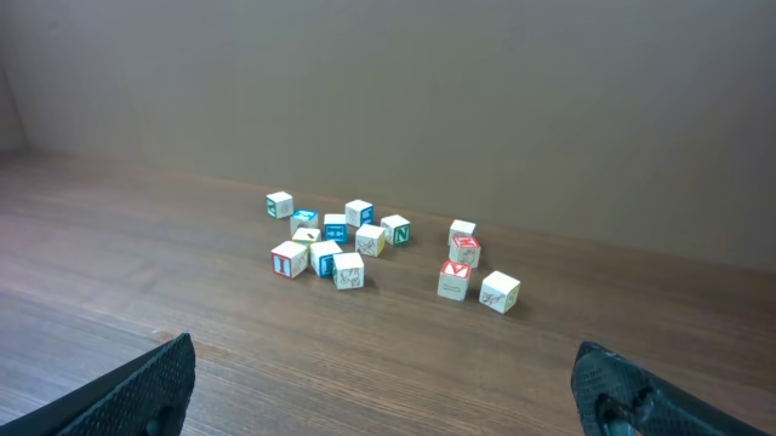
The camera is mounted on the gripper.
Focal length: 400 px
[request] Where along the depth axis is the cream cube located at column 500, row 290, counting from the camera? Use a full sentence.
[reply] The range from the camera to the cream cube located at column 500, row 290 is 16.3 inches.
[request] What distance is the blue-marked cube located at column 327, row 248 from the robot's fingertips? Use a full sentence.
[reply] The distance separating the blue-marked cube located at column 327, row 248 from the fingertips is 14.9 inches.
[request] I need to center on the cream cube located at column 500, row 290. Shift left or right? Use a full sentence.
[reply] Relative to the end effector, the cream cube located at column 500, row 290 falls on the right.
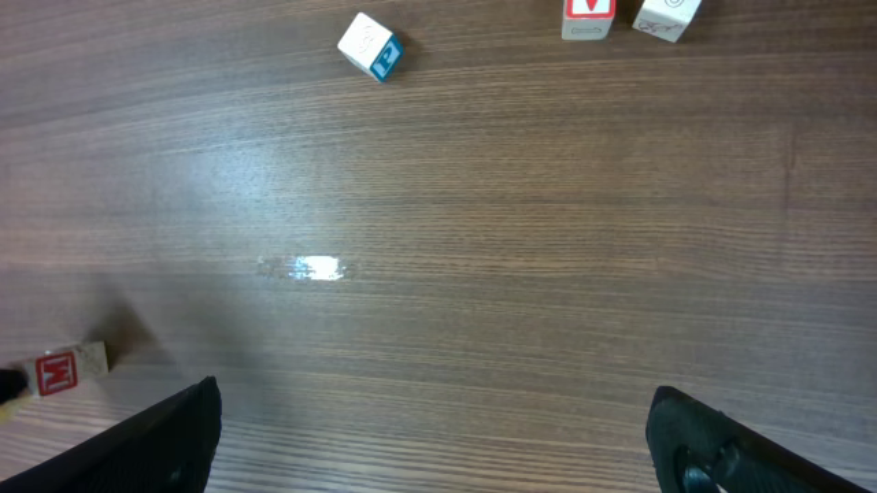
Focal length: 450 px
[request] Where along the depth axis is the blue-marked cube located at column 370, row 45, counting from the camera? Use a full sentence.
[reply] The range from the camera to the blue-marked cube located at column 370, row 45 is 12.3 inches.
[request] What distance is the cream cube located at column 595, row 22 from the robot's fingertips? Use a full sentence.
[reply] The distance separating the cream cube located at column 595, row 22 from the fingertips is 11.3 inches.
[request] I need to center on the blue-marked cube located at column 370, row 45. Shift left or right? Use a full sentence.
[reply] Relative to the end effector, the blue-marked cube located at column 370, row 45 falls on the left.
